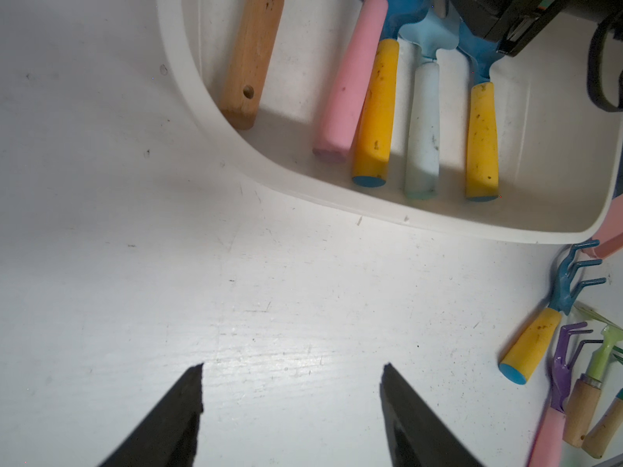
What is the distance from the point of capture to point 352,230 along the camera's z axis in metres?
0.218

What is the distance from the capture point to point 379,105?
0.193m

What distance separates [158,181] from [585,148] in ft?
1.159

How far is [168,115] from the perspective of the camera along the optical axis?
15.0 centimetres

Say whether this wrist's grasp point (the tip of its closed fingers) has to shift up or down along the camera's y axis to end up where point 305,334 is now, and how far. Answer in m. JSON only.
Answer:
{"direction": "down", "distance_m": 0.024}

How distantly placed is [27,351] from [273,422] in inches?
6.23

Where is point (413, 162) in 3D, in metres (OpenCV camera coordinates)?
(0.082, -0.055, 0.221)

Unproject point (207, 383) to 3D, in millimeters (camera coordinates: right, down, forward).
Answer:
(-70, 94, 173)

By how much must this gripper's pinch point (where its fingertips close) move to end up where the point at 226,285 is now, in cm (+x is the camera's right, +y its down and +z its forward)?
(-5.1, -1.6, 7.8)

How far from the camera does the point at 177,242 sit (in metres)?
0.158

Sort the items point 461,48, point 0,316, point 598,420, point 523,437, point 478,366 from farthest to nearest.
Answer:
point 598,420 → point 523,437 → point 478,366 → point 461,48 → point 0,316

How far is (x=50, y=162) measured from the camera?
0.127 m

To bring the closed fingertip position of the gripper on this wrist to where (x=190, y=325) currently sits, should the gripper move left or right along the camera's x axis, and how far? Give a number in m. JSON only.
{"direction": "left", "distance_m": 0.071}

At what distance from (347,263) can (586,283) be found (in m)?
0.401

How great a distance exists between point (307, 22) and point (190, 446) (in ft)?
0.761

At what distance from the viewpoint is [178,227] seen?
0.158 meters

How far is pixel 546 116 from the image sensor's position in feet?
0.911

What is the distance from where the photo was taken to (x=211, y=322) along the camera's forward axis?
0.171 metres

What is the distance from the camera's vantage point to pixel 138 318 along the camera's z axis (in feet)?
0.497

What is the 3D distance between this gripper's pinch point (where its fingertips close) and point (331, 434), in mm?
166

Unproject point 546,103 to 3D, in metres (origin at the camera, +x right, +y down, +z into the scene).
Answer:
(0.233, -0.122, 0.279)

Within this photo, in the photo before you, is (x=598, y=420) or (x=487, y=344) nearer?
(x=487, y=344)

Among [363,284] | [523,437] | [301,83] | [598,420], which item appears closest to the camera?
[301,83]

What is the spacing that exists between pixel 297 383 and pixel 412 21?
0.282m

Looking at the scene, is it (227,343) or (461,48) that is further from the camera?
(461,48)

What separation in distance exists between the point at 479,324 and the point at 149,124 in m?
0.351

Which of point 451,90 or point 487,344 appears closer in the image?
point 451,90
